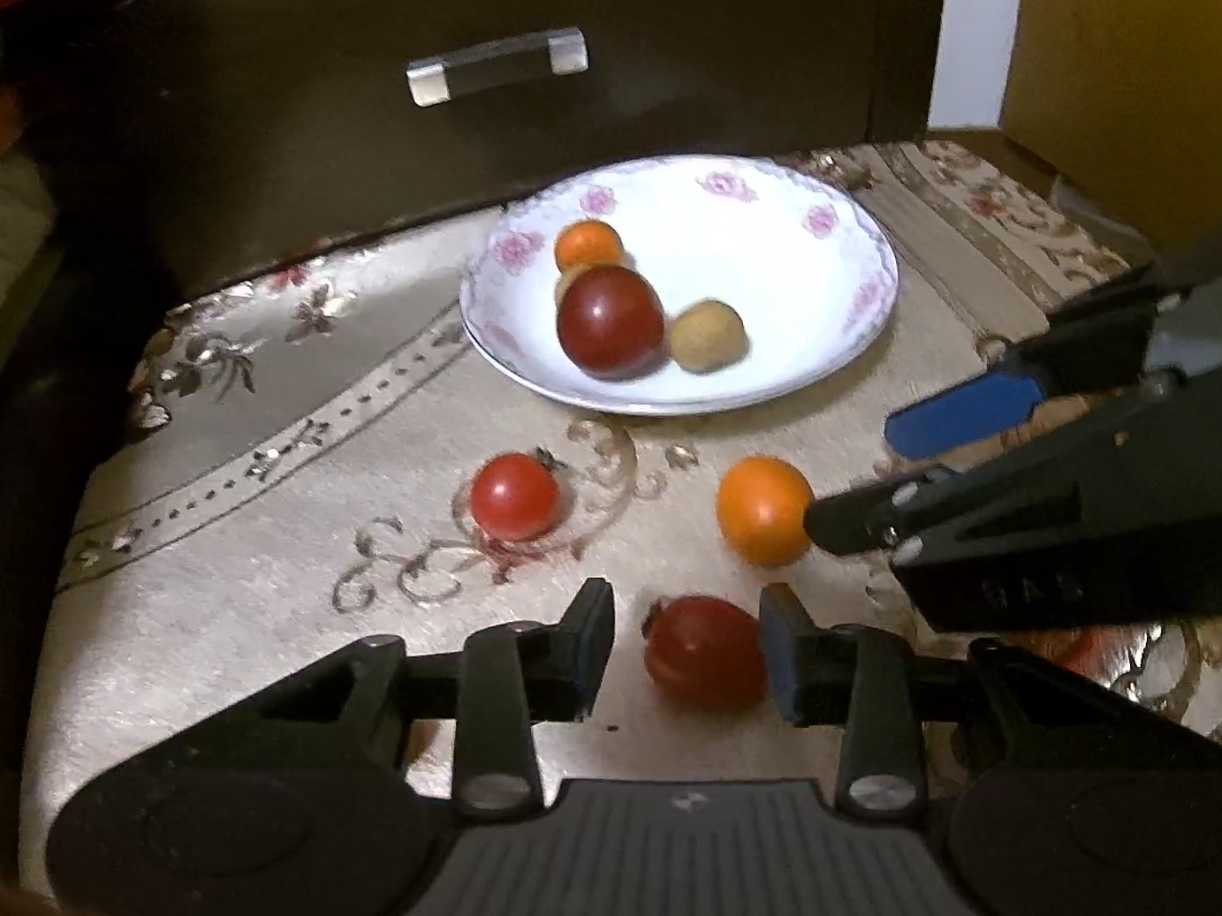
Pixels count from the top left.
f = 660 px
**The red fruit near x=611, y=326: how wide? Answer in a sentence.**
The true width of the red fruit near x=611, y=326 is 3.9 cm.

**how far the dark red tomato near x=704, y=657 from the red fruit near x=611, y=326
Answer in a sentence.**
The segment joining the dark red tomato near x=704, y=657 and the red fruit near x=611, y=326 has a length of 11.9 cm.

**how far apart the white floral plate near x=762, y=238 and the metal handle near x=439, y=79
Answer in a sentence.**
In the real scene, the white floral plate near x=762, y=238 and the metal handle near x=439, y=79 are separated by 17.7 cm, point to point.

